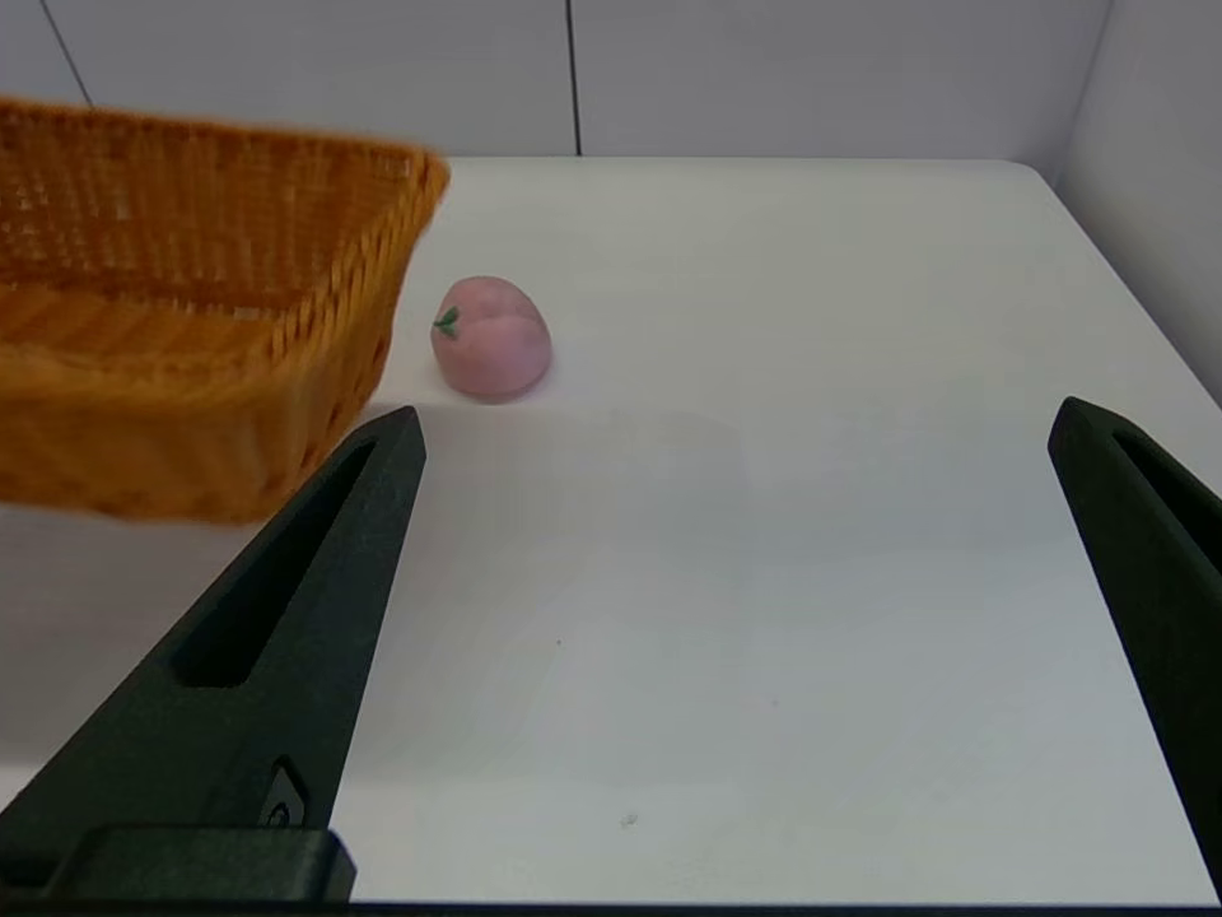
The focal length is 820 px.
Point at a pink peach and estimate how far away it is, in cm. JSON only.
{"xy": [486, 336], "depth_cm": 40.3}
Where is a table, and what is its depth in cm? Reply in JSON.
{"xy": [798, 575], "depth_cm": 33.1}
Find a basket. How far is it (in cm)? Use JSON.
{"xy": [99, 256], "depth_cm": 39.5}
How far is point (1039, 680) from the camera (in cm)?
29.1
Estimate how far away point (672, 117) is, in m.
0.650
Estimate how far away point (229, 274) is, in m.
0.392
